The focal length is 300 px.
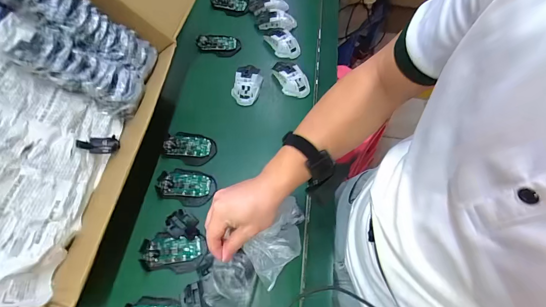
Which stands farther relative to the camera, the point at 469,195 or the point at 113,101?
the point at 113,101

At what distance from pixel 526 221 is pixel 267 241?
1.007 ft

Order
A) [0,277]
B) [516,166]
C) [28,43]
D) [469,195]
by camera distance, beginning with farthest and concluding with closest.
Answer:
[28,43] → [0,277] → [469,195] → [516,166]

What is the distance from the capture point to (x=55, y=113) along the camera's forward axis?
50.0cm

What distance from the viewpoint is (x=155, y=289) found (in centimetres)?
51.6

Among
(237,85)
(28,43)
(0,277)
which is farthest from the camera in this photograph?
(237,85)

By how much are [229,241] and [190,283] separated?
173 millimetres

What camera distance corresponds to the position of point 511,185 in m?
0.211

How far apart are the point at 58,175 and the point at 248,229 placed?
323 mm

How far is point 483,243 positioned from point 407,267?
10.0 cm

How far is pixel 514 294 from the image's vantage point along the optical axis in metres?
0.204

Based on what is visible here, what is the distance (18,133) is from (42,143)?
3.3cm

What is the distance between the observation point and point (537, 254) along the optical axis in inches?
7.63

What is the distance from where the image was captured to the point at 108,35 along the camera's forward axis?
0.546 m

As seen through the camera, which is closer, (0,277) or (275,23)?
(0,277)

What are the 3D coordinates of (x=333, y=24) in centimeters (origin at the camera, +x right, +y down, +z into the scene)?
(23.6, -50.5, 117.2)

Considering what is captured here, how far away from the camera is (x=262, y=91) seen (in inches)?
28.39

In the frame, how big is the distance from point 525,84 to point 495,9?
0.202 ft

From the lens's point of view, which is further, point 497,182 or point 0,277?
point 0,277

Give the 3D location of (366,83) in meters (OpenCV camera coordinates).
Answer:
(0.118, -0.088, 0.375)

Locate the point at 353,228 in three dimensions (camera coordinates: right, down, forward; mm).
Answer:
(126, 117, 468)

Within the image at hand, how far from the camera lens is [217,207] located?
39.2 cm

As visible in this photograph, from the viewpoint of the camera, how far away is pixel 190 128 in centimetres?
66.3
